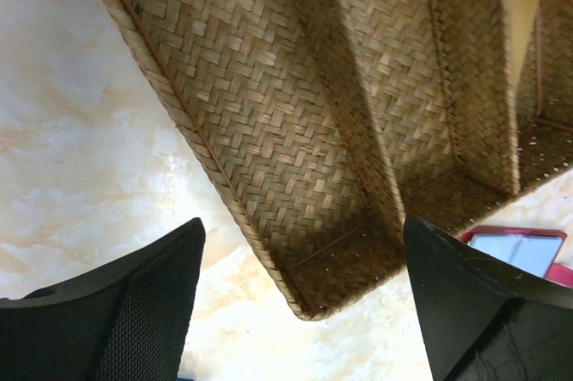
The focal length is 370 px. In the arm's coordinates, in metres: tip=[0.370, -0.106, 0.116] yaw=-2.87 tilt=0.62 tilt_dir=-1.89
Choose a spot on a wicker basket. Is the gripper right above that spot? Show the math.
Wicker basket: at (356, 115)
Going straight down, the gripper lands at: (250, 158)
Error right in the picture ≈ 0.049 m
Error up in the picture ≈ 0.031 m
Picture right, in the arm's axes = (cos(yaw), sin(yaw)) = (cos(-2.87), sin(-2.87)) = (-0.963, -0.268)
Picture up, in the arm's axes = (-sin(yaw), cos(yaw)) = (0.268, -0.963)
Move = error right × picture right + error up × picture up = 0.049 × (-0.963, -0.268) + 0.031 × (0.268, -0.963) = (-0.039, -0.043) m
Target = tip + move = (0.370, -0.106) + (-0.039, -0.043) = (0.331, -0.149) m
Distance to move = √((-0.039)² + (-0.043)²) = 0.058 m
Lined up (within 0.02 m)? 0.058 ≥ 0.02, so no
